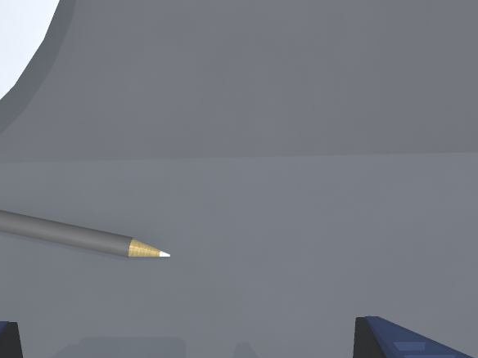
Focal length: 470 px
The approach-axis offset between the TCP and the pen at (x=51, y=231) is 11 cm.
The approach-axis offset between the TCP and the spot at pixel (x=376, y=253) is 12 cm.
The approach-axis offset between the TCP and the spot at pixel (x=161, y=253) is 11 cm.
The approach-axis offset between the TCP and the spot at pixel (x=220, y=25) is 12 cm.
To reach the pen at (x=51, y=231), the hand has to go left.
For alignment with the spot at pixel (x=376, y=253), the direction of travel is right.
